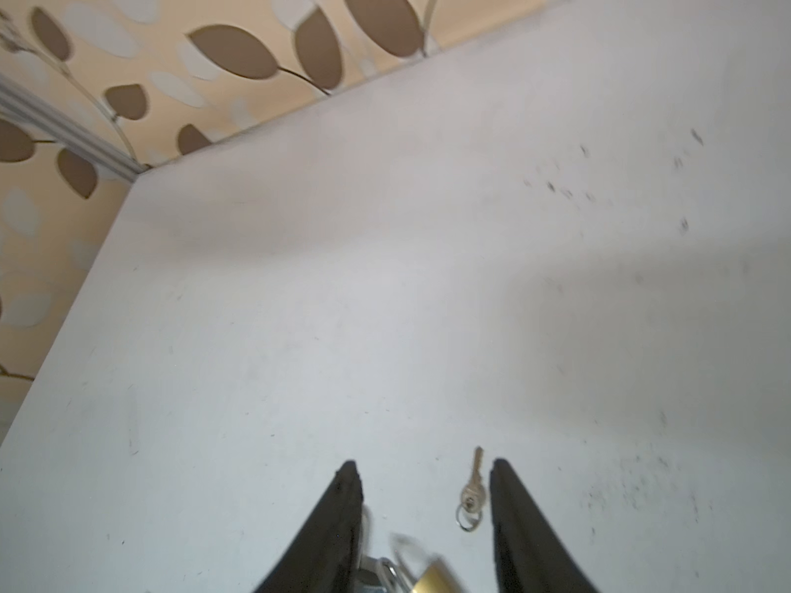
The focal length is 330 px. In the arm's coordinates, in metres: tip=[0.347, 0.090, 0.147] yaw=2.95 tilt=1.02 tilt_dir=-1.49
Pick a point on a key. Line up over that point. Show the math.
Key: at (473, 488)
Where the gripper would land: (508, 478)
Offset right in the picture ≈ 0.018 m (measured in the arm's xy plane; from this camera angle, the point appears left of the landing spot)
Offset up in the picture ≈ -0.002 m
Picture right, in the arm's axes = (cos(yaw), sin(yaw)) = (cos(2.95), sin(2.95)) = (-0.982, 0.190)
Picture up, in the arm's axes = (-sin(yaw), cos(yaw)) = (-0.190, -0.982)
Move = offset right × picture right + offset up × picture up = 0.018 × (-0.982, 0.190) + (-0.002) × (-0.190, -0.982) = (-0.017, 0.005) m
Goal = tip + move = (0.347, 0.090) + (-0.017, 0.005) = (0.330, 0.095) m
Length of the move = √((-0.017)² + 0.005²) = 0.018 m
Already lined up (within 0.02 m)? 0.018 < 0.02, so yes
